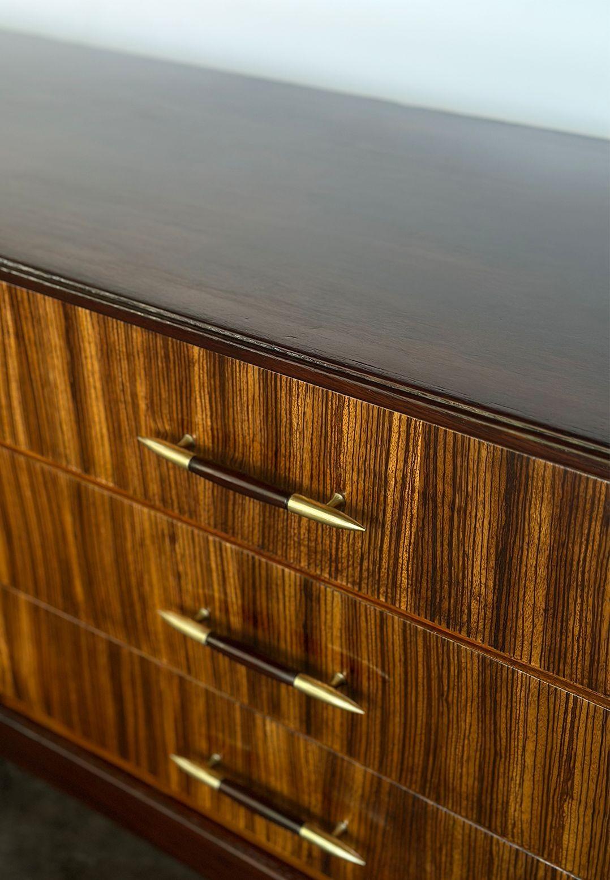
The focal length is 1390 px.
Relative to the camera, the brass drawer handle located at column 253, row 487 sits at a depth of 33 in.
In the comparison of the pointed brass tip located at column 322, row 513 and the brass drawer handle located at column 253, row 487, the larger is the brass drawer handle.
